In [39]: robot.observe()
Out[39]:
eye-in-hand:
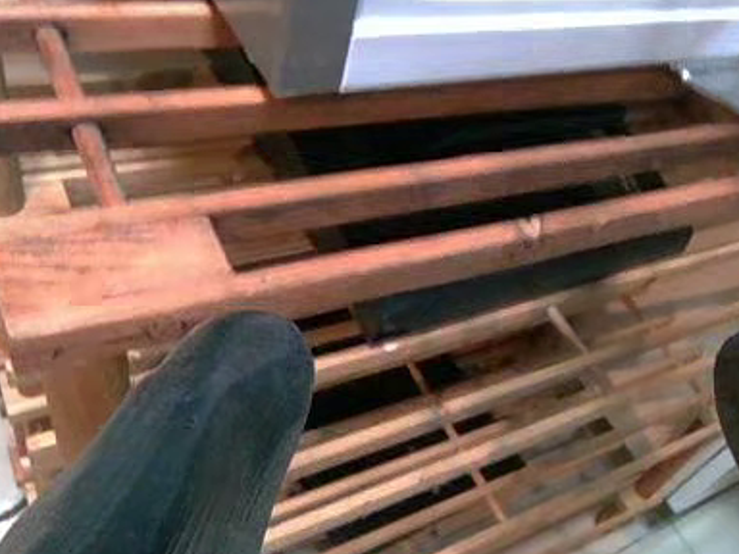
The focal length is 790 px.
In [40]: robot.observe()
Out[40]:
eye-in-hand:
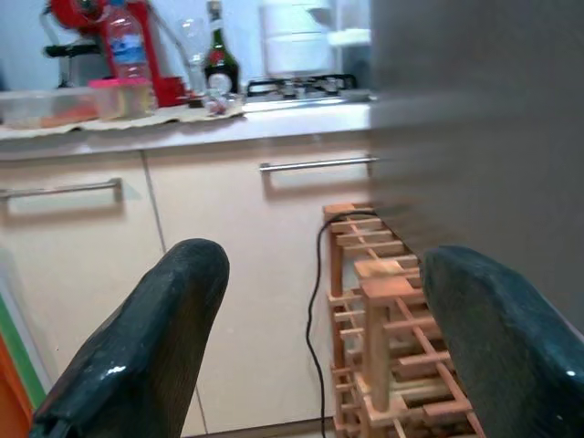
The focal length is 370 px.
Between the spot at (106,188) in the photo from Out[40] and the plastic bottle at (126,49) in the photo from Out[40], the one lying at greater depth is the plastic bottle at (126,49) in the photo from Out[40].
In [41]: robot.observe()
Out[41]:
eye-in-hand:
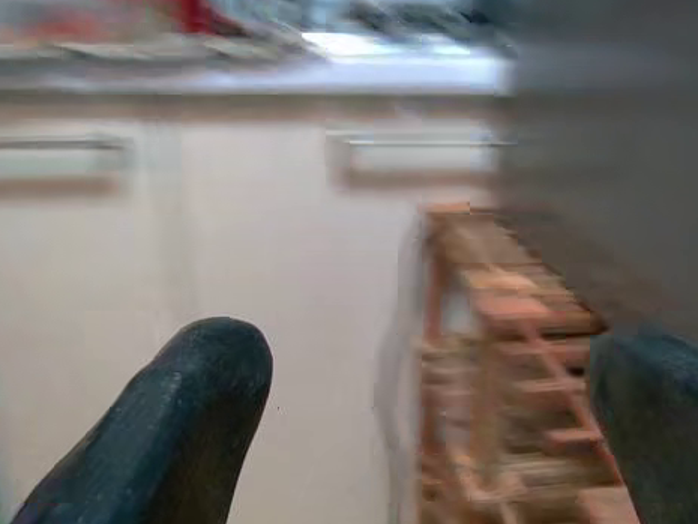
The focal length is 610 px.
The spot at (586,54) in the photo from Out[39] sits 0.274 meters from the camera.
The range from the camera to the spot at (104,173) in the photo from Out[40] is 0.608 meters.
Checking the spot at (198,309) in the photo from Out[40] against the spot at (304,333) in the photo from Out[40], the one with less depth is the spot at (198,309) in the photo from Out[40].
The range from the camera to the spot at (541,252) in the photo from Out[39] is 0.234 meters.
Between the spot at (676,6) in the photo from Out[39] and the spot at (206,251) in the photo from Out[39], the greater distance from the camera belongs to the spot at (676,6) in the photo from Out[39].
